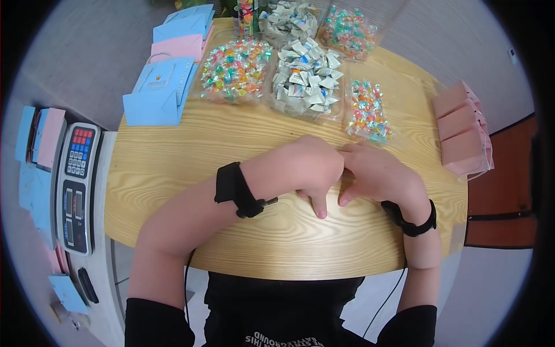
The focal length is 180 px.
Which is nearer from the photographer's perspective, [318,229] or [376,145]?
[318,229]

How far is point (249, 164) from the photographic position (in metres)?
0.191

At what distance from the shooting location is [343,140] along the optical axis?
301 millimetres

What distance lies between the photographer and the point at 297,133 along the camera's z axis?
0.974 feet

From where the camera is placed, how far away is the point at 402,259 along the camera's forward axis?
266 millimetres

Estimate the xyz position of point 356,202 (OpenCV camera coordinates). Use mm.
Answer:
(149, 47, 282)

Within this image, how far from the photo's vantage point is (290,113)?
0.299 metres

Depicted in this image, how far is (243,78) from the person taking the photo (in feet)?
0.813

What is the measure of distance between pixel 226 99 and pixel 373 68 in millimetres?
354

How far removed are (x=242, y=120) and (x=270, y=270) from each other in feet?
0.834

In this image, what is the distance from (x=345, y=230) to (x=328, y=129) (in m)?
0.180

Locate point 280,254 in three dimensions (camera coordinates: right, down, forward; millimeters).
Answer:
(15, 125, 260)

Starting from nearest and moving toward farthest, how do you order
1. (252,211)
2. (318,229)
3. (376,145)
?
(252,211) < (318,229) < (376,145)

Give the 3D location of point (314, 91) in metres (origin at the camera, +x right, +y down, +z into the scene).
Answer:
(0.066, -0.125, 0.240)

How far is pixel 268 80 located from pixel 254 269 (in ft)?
1.024

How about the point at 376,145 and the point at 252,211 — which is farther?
the point at 376,145

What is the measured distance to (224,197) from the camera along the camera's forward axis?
6.87 inches

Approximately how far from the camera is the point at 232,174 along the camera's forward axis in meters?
0.186

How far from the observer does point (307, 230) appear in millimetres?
271

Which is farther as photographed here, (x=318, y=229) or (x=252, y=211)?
(x=318, y=229)

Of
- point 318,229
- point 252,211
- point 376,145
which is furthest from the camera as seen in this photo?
point 376,145

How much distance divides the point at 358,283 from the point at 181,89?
626 mm

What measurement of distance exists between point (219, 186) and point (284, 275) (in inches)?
7.27
